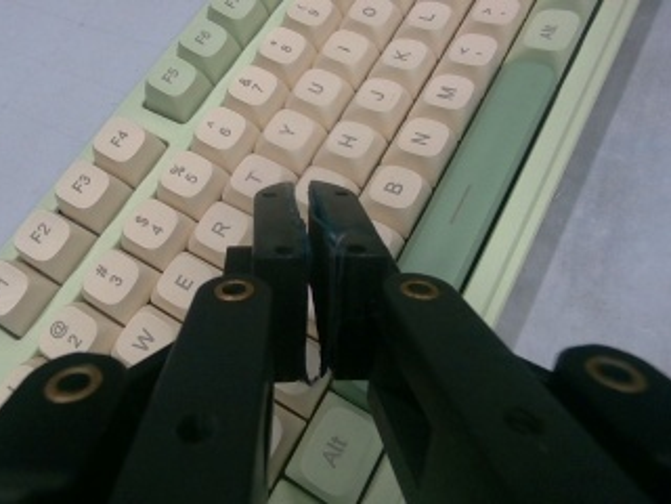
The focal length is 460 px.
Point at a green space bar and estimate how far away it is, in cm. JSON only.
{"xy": [451, 232], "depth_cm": 12.1}
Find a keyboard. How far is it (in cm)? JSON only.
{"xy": [407, 99], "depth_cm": 14.3}
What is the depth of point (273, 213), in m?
0.100
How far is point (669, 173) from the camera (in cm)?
14.5
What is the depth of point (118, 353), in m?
0.120
